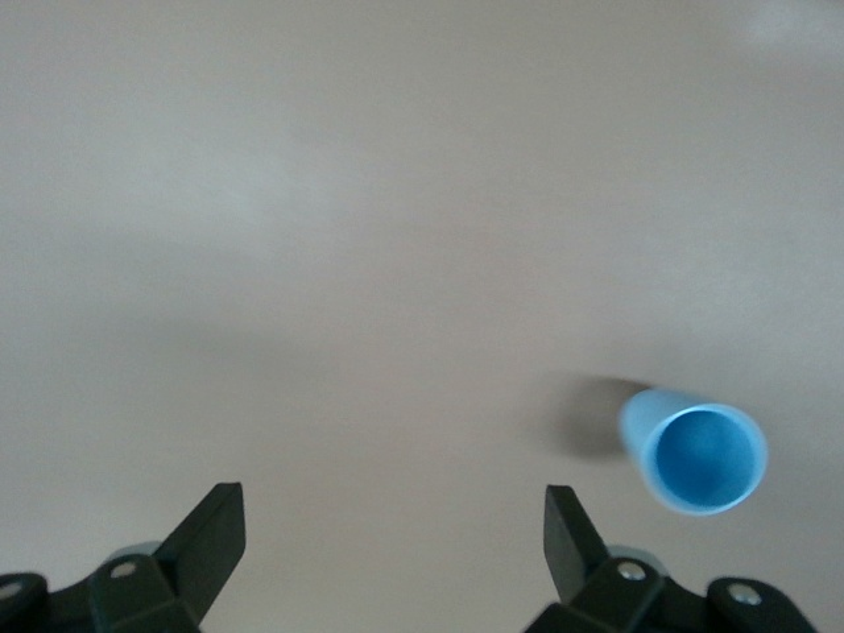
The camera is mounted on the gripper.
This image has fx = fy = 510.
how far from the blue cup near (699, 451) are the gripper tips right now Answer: Roughly 32.9 cm.
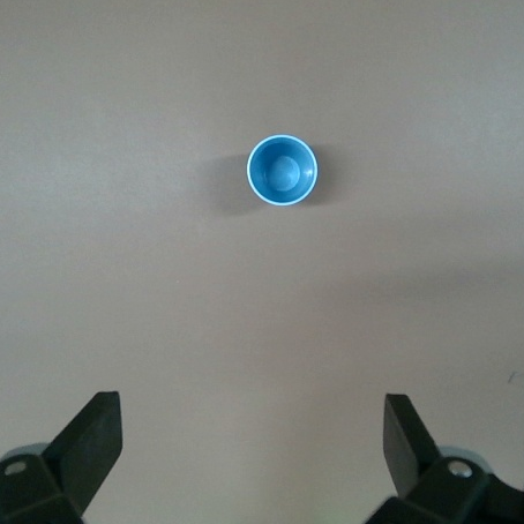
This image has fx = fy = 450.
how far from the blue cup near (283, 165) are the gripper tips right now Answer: Roughly 44.6 cm.
